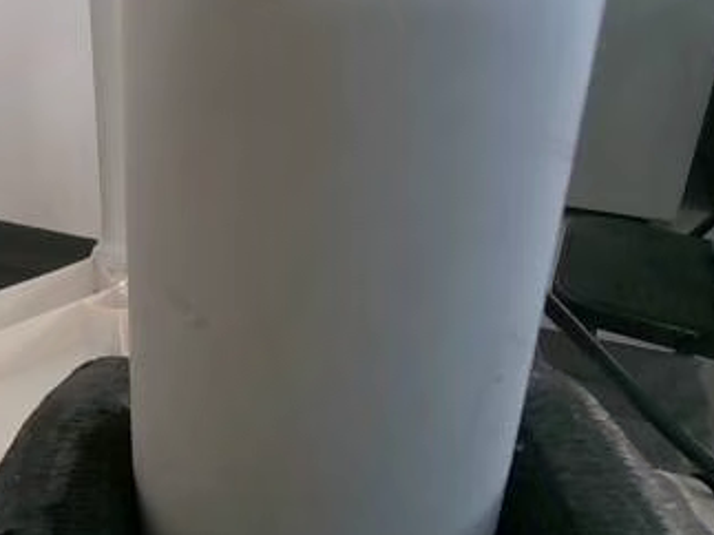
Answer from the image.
[request] Kindly provide the distance between the leg at (350, 239) and pixel (18, 505). A rough figure will do.
[reply] 3cm
[request] Report the depth value at pixel (445, 516). A rough figure will do.
[reply] 6cm
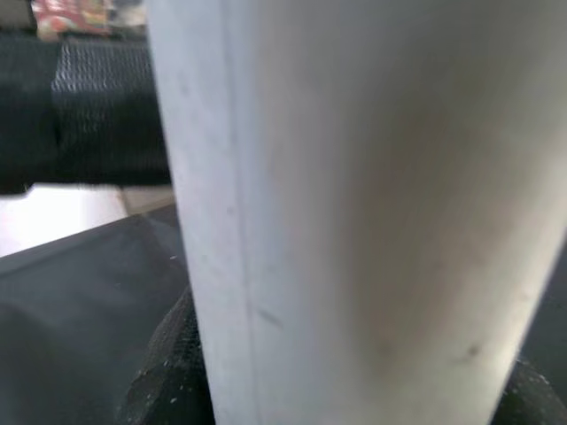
[request] Kindly provide the distance between pixel (393, 244) and pixel (249, 164). A rough figure will do.
[reply] 2cm
[request] Report the depth value at pixel (393, 244). A rough figure will do.
[reply] 4cm
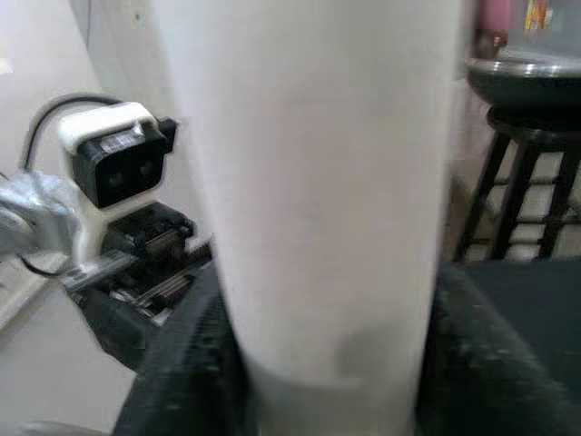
[request] Kindly provide the distance between the leg at (308, 200) and pixel (293, 368). A rough figure will do.
[reply] 3cm
[request] Report the depth value at the leg at (308, 200). A rough figure will do.
[reply] 5cm
